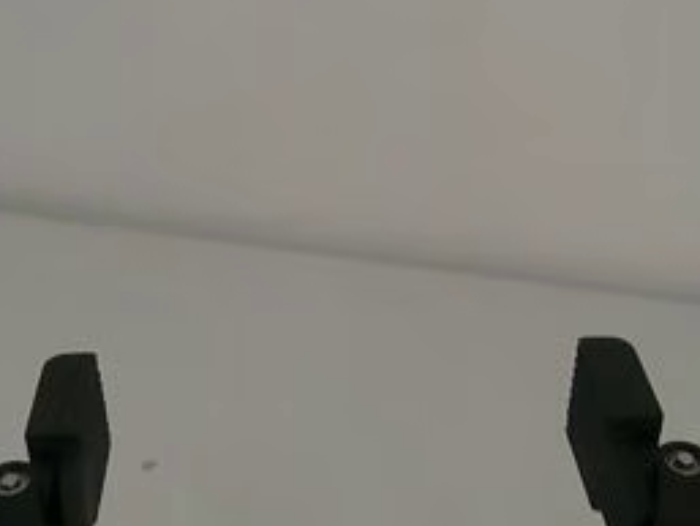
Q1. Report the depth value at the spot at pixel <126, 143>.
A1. The spot at pixel <126, 143> appears at a camera distance of 471 mm.

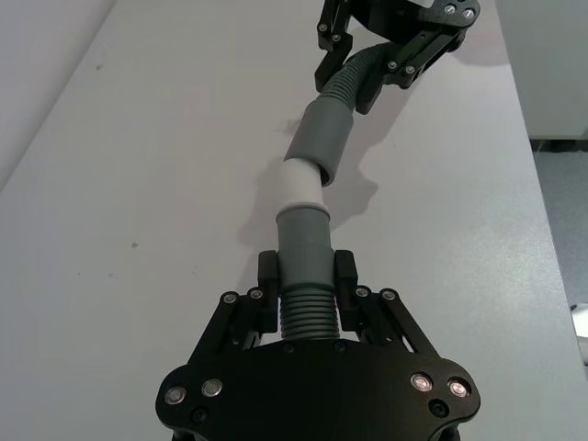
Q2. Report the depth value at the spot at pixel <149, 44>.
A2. The spot at pixel <149, 44> appears at a camera distance of 450 mm.

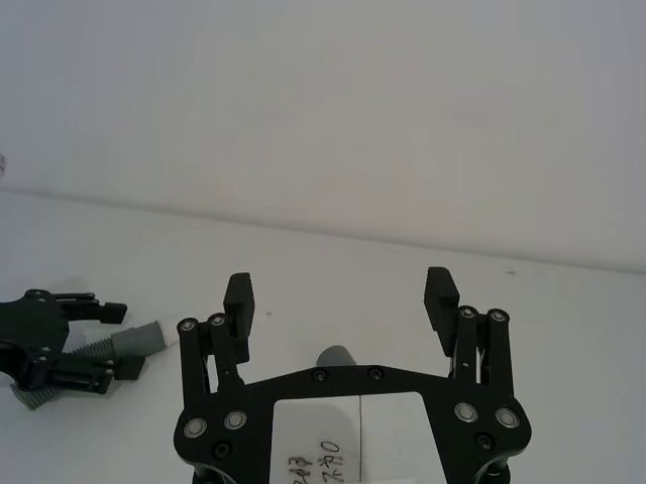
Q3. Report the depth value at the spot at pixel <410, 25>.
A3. The spot at pixel <410, 25> appears at a camera distance of 347 mm.

